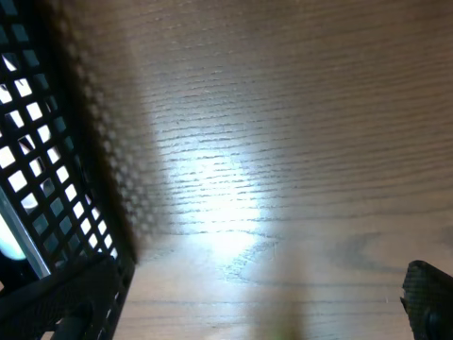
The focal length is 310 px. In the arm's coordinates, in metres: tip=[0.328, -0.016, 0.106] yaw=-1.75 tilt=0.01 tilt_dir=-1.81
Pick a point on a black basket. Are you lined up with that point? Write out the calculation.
Black basket: at (25, 138)
Going straight down, the gripper lands at: (256, 146)
Offset right in the image ~ -0.115 m
Offset up in the image ~ 0.021 m
Image right, in the arm's axes = (cos(yaw), sin(yaw)) = (cos(-1.75), sin(-1.75)) = (-0.178, -0.984)
Image up, in the arm's axes = (-sin(yaw), cos(yaw)) = (0.984, -0.178)
Move = offset right * image right + offset up * image up = -0.115 * (-0.178, -0.984) + 0.021 * (0.984, -0.178) = (0.041, 0.109) m
New position = tip + move = (0.328, -0.016) + (0.041, 0.109) = (0.369, 0.093) m
Distance to move = sqrt(0.041**2 + 0.109**2) = 0.116 m
Lined up (within 0.02 m)? 0.116 >= 0.02, so no
